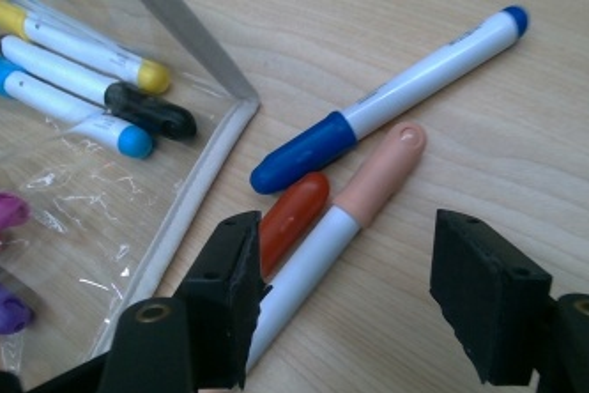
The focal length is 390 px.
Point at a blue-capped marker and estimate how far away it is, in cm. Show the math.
Position in the image: (335, 135)
Edges: (381, 87), (398, 113)
Size in pixels = √((398 − 381)² + (113 − 87)²) = 31 px
Actual size ≈ 1.3 cm
Distance from the camera = focal length × actual size ÷ size in pixels = 390 × 1.3 ÷ 31 = 16.4 cm
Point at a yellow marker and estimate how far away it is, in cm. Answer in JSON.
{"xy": [138, 71], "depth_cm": 18.1}
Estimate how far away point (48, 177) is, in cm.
19.2
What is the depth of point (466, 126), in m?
0.164
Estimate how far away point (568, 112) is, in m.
0.159
